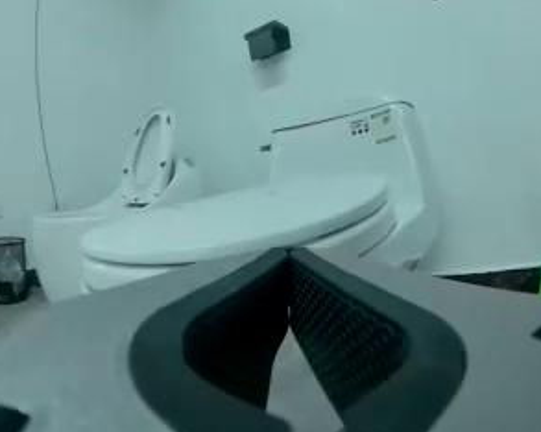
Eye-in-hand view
Please give distance of point 95,202 from point 274,23. [cm] Roughly is fine.
=> approximately 138 cm
Please give distance of point 355,215 from point 108,54. [cm] Roughly is fine.
=> approximately 189 cm
Please give distance of point 74,26 from point 76,279. [cm] Roughly is fine.
=> approximately 151 cm
Which one is closer to the lens, point 76,279 or point 274,23, in this image?
=> point 76,279
